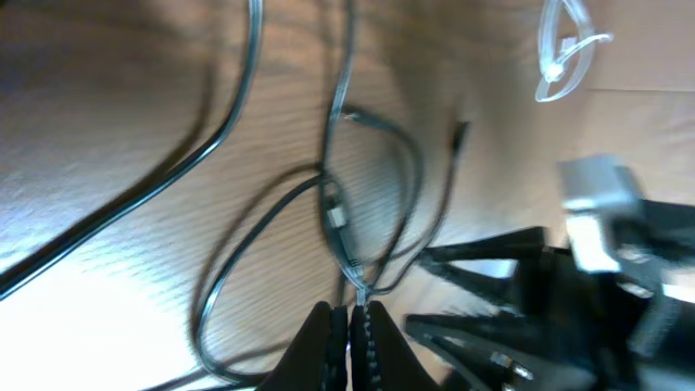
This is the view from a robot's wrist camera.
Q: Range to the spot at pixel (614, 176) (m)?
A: 0.145
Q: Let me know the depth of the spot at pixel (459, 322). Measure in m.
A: 0.180
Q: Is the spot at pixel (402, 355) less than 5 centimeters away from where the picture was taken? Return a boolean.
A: false
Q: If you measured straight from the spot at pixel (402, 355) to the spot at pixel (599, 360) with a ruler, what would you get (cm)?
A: 14.1
